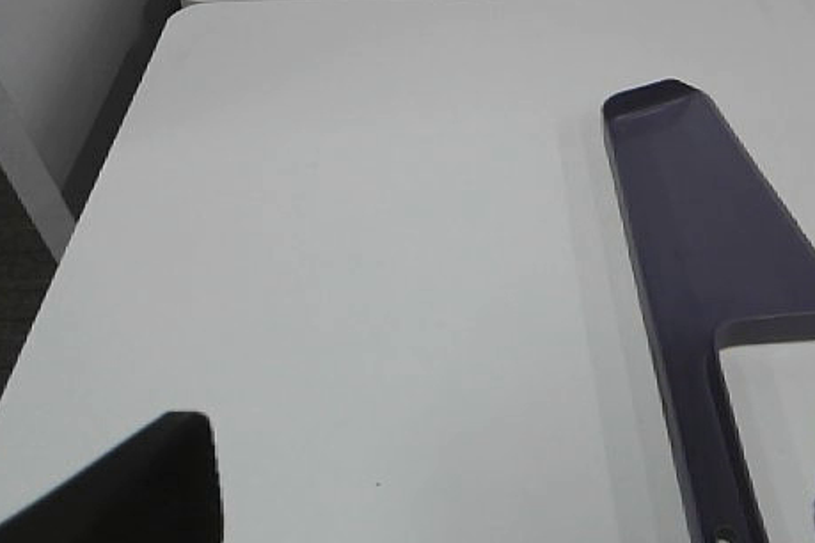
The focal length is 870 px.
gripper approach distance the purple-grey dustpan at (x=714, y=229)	37.5 centimeters.
